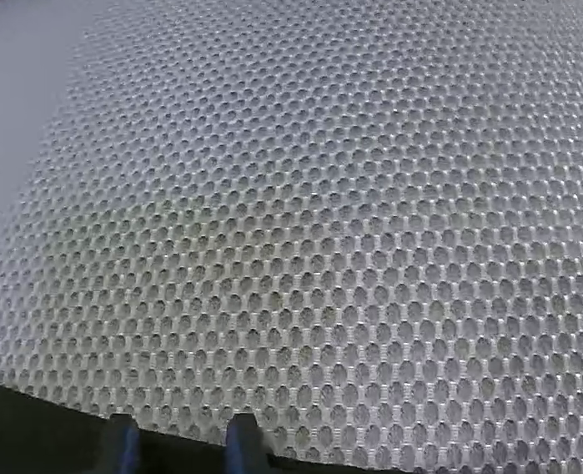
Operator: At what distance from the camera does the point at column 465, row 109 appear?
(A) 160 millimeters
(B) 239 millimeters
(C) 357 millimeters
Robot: A
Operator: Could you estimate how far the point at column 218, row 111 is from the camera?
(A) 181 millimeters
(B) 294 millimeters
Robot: A
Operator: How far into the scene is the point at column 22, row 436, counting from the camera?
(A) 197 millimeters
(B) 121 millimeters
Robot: B
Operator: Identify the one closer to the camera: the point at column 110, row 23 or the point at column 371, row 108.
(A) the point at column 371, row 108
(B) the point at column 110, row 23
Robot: A
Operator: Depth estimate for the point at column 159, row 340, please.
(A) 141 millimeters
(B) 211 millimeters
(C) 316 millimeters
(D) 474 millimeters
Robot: A
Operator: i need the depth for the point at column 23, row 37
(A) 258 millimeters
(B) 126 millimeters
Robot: A
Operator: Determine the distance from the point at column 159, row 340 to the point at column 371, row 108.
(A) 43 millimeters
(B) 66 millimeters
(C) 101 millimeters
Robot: C
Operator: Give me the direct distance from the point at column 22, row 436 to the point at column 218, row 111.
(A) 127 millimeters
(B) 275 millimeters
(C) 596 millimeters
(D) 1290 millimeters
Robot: A
